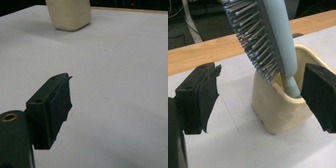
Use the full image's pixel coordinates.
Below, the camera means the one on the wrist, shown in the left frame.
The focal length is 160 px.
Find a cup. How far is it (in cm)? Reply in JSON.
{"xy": [68, 10], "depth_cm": 33.8}
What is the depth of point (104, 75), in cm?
22.4
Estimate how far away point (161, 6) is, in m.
1.609
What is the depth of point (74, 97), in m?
0.195
